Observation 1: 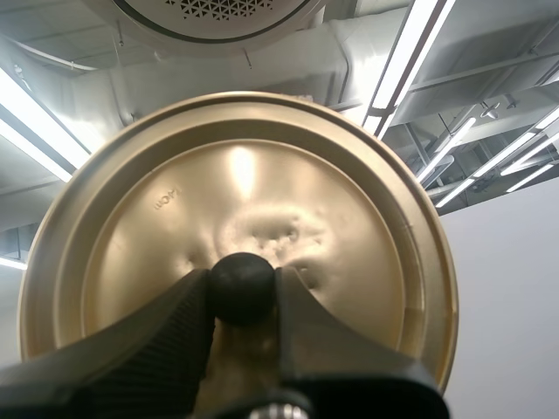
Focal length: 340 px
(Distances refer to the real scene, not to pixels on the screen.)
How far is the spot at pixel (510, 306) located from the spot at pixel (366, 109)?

1.83 meters

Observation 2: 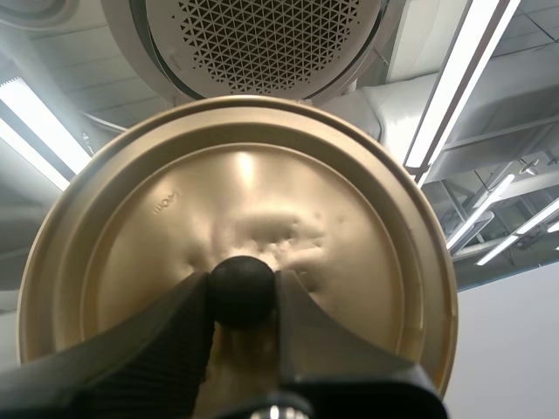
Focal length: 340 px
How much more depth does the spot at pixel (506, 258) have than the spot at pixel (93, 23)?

2.35 meters

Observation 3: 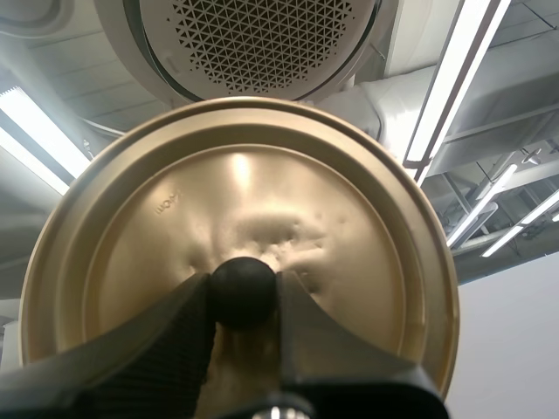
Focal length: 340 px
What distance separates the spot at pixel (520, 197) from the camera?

3.79 meters

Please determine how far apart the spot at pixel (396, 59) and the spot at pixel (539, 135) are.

1.21 meters

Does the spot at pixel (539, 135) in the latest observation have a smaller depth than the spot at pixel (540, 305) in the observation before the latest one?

No

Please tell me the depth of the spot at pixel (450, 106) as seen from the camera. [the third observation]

1.66 meters

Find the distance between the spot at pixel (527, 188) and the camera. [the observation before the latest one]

2.93 meters

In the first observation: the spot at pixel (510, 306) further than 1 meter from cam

No

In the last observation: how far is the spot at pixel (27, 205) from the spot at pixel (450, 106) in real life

2.60 meters

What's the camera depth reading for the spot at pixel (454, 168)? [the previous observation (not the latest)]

2.27 meters

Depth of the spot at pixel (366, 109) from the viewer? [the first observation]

2.08 meters

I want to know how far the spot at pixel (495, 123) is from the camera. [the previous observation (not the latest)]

2.02 meters

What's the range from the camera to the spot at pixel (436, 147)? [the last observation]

1.89 meters

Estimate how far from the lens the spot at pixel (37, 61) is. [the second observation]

1.87 meters

